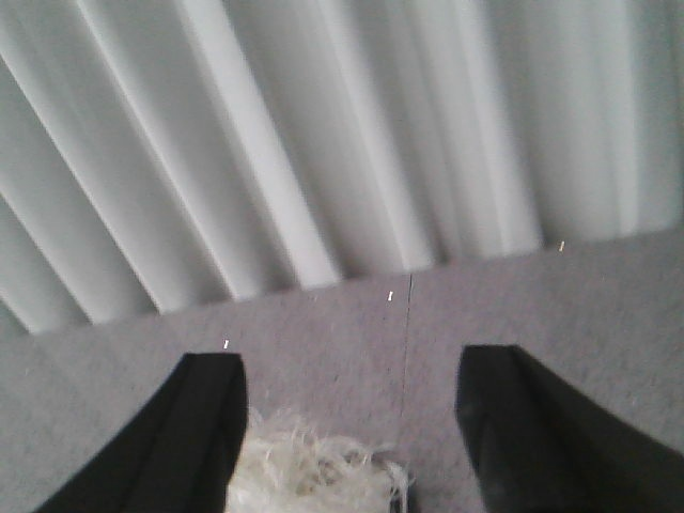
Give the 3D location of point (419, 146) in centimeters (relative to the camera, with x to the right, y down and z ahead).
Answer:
(10.1, -12.2, 65.8)

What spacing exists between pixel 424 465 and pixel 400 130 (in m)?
0.375

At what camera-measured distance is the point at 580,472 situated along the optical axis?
0.238 feet

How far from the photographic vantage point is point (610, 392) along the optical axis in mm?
459

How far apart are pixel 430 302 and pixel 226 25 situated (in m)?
0.392

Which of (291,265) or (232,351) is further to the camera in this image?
(291,265)

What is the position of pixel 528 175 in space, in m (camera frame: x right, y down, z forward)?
(0.229, -0.083, 0.639)

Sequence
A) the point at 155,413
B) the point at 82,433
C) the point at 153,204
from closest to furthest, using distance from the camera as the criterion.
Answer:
the point at 155,413 → the point at 82,433 → the point at 153,204

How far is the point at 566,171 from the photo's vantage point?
0.637m

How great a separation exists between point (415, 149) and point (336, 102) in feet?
0.376

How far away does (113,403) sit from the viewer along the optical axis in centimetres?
64.4

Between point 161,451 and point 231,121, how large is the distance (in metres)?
0.614

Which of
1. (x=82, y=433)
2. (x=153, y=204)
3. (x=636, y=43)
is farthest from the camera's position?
(x=153, y=204)

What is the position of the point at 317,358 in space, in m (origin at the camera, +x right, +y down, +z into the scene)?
(-0.024, 0.133, 0.613)

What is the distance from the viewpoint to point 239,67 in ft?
1.965

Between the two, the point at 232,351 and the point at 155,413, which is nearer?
the point at 155,413

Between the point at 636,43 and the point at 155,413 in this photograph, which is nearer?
the point at 155,413

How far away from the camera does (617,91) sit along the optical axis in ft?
1.846

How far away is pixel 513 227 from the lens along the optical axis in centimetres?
67.0

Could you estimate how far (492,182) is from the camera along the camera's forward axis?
2.125 feet

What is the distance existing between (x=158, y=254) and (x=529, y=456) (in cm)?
77.1

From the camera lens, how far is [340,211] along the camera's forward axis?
719mm

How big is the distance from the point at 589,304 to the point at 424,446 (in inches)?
9.23
